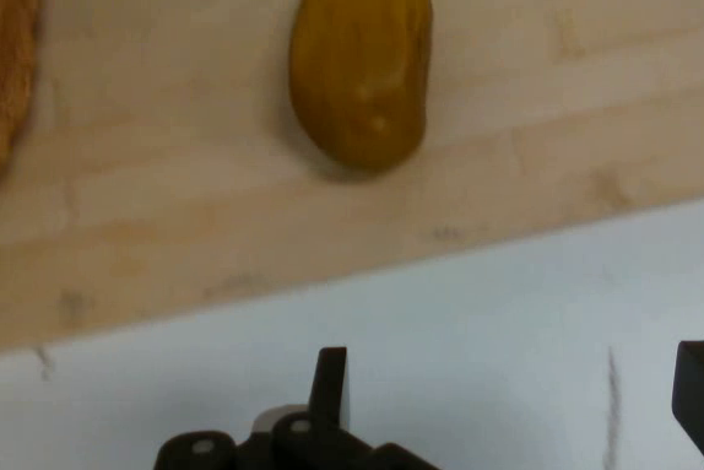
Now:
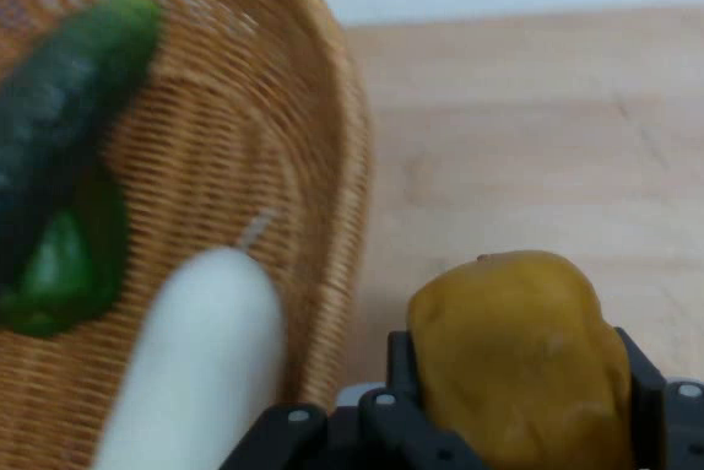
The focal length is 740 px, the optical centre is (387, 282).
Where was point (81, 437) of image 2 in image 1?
out of view
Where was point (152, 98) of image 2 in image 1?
out of view
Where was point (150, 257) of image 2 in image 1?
out of view
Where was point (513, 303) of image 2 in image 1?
out of view
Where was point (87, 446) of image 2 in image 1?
out of view
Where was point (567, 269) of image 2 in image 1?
out of view
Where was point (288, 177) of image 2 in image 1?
out of view
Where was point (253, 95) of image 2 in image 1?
out of view
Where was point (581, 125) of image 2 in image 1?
out of view
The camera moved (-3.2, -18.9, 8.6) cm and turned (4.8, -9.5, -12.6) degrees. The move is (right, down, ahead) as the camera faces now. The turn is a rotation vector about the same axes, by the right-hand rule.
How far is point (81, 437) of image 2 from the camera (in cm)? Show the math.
In image 1: out of view, so can't triangulate
Depth by eye ≈ 31.5 cm
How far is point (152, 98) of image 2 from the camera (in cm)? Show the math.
In image 1: out of view, so can't triangulate
Depth by eye ≈ 35.7 cm
